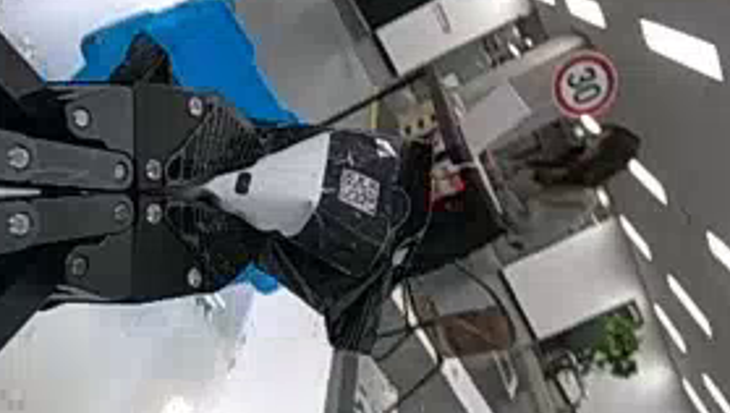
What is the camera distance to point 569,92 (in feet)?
12.052

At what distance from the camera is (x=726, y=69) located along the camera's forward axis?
11.192 feet

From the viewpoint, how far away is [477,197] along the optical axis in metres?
1.961

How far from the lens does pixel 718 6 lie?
3.179 metres

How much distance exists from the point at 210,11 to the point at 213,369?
0.369 meters

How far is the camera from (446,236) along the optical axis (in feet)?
7.100

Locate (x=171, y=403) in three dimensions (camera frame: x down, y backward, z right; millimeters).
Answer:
(141, -431, -136)

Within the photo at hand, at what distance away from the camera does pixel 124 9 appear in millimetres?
628

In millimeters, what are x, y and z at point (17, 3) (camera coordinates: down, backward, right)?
(-159, -476, -269)

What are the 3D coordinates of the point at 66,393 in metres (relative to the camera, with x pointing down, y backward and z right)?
(0.109, -0.360, -0.172)

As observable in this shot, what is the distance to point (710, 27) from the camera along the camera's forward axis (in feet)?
11.054

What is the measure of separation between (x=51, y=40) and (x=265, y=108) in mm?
229

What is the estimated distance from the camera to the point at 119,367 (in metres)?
0.404

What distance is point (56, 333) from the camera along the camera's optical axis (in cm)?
37.2
